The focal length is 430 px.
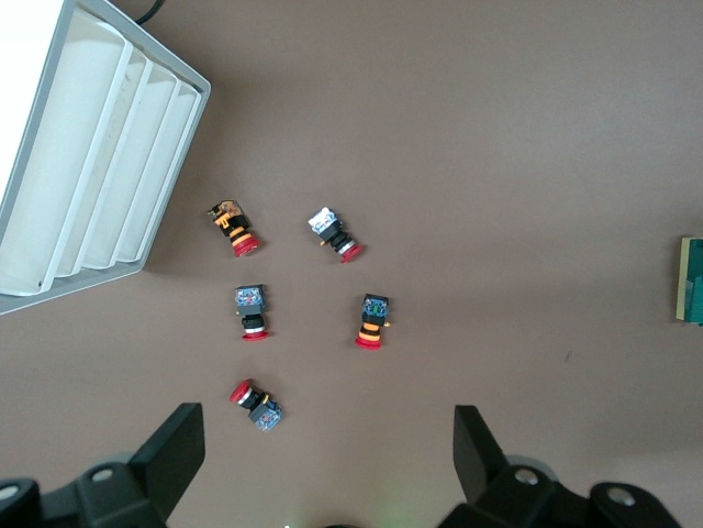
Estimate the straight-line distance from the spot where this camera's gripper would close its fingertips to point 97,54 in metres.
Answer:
0.379

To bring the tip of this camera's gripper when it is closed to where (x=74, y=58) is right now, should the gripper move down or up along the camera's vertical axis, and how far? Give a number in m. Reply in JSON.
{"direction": "up", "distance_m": 0.232}

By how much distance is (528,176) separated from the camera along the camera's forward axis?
60.2cm

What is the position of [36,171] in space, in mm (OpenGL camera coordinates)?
(-265, 81, -351)

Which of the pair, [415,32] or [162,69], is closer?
[162,69]

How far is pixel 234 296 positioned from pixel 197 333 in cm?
8.3

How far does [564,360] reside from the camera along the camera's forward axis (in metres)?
0.642

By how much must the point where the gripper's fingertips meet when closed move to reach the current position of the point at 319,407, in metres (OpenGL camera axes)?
(-0.045, -0.152, -0.494)

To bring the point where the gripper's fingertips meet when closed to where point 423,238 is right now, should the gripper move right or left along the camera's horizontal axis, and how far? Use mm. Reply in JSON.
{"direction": "right", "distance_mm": 109}

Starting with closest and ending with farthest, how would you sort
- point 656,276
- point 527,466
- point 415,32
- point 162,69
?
point 527,466
point 162,69
point 415,32
point 656,276

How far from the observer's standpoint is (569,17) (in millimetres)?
569

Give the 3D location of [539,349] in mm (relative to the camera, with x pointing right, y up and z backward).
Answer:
(279, -121, -640)

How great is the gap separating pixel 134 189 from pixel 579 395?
69.7 centimetres

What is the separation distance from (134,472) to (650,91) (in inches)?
28.62

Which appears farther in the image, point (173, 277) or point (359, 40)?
point (173, 277)

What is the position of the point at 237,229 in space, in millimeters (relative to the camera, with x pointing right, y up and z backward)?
(-162, 55, -590)

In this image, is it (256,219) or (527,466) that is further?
(256,219)

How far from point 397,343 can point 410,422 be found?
130mm

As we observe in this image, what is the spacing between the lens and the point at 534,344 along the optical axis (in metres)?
0.639

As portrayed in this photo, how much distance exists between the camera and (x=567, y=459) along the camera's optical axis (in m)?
0.667

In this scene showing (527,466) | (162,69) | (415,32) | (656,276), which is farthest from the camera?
(656,276)

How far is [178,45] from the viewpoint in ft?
1.904

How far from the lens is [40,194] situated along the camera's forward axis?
366 mm

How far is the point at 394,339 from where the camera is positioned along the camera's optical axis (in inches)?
25.21

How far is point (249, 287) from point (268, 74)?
29.8cm

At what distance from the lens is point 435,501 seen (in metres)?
0.681

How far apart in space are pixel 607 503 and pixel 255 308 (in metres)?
0.552
